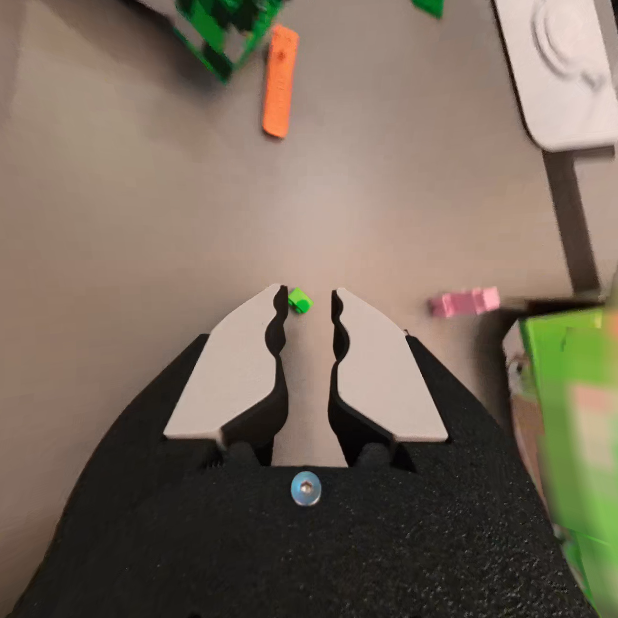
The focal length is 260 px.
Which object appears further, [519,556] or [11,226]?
[11,226]

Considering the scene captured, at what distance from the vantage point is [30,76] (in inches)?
5.48

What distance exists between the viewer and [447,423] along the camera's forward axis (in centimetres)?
6.5

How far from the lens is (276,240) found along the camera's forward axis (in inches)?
6.91

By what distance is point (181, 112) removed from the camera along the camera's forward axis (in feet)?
0.53

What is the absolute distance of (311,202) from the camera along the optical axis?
185mm

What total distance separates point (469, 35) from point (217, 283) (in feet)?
1.08

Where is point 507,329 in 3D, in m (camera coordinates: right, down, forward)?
(0.179, 0.018, 0.234)

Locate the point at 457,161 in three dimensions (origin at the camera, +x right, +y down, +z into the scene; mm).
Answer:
(131, -130, 230)

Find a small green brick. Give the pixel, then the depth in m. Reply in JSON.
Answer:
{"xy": [300, 301], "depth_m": 0.170}

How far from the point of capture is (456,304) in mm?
195

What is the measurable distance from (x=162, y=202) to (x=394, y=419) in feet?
0.56

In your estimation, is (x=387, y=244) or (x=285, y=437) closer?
(x=285, y=437)

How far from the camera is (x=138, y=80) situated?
0.15 meters

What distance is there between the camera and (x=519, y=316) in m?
0.24

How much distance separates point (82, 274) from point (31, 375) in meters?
0.06

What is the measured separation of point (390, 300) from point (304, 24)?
0.21 meters

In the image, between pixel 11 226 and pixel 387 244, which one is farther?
pixel 387 244
